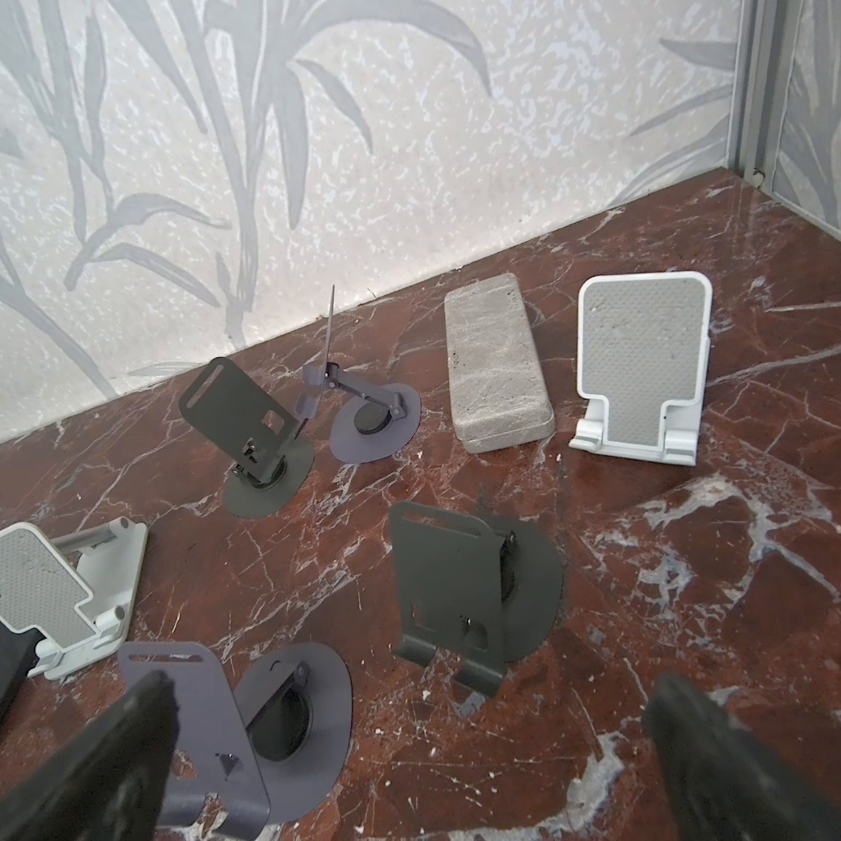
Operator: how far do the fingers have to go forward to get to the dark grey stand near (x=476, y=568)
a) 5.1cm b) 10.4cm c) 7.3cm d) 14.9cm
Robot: b)
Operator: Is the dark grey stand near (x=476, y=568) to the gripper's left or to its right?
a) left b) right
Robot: b)
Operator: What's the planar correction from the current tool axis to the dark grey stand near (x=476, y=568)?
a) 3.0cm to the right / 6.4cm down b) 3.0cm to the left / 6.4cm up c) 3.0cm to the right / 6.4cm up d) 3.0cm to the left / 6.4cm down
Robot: a)
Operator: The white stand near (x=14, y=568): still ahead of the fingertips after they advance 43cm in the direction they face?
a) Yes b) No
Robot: b)
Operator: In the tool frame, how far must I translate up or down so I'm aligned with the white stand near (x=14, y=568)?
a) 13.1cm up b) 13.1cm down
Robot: b)
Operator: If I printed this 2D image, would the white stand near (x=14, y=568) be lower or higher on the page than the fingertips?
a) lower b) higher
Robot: b)
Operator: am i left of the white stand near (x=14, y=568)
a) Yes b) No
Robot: b)
